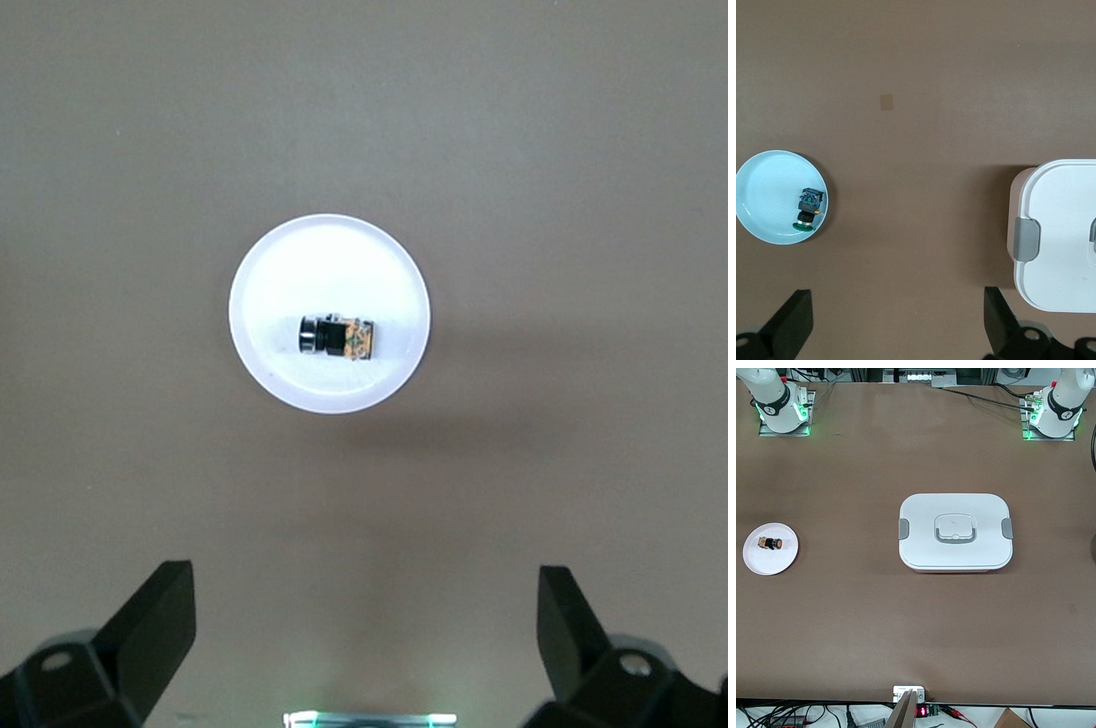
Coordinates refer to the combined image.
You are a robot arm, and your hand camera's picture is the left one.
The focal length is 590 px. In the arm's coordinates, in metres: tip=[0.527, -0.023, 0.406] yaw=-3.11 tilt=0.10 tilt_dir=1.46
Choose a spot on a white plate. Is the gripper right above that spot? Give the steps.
White plate: pixel (328, 258)
Where the gripper would land: (399, 339)
Error right in the picture ≈ -0.065 m
Error up in the picture ≈ 0.077 m
Picture right, in the arm's axes = (cos(yaw), sin(yaw)) = (cos(-3.11), sin(-3.11)) = (-1.000, -0.032)
Picture up, in the arm's axes = (-sin(yaw), cos(yaw)) = (0.032, -1.000)
Move = error right · picture right + error up · picture up = -0.065 · (-1.000, -0.032) + 0.077 · (0.032, -1.000) = (0.067, -0.075) m
New position = tip + move = (0.527, -0.023) + (0.067, -0.075) = (0.594, -0.098) m
Length of the move = √(0.067² + (-0.075)²) = 0.101 m
Lined up (within 0.02 m)? 0.101 ≥ 0.02, so no
